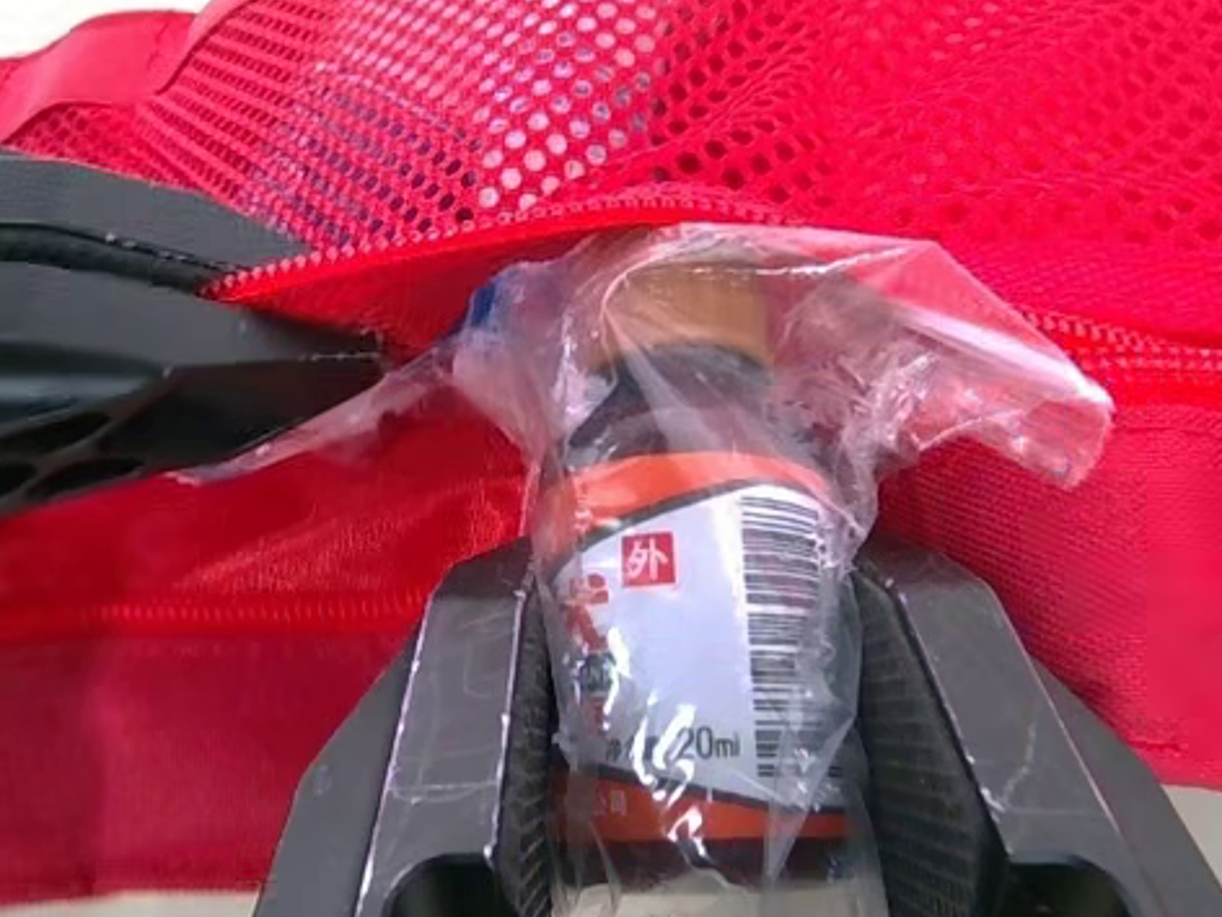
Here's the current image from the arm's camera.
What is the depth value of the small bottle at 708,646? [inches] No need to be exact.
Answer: 3 inches
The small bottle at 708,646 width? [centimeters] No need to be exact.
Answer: 2 centimeters
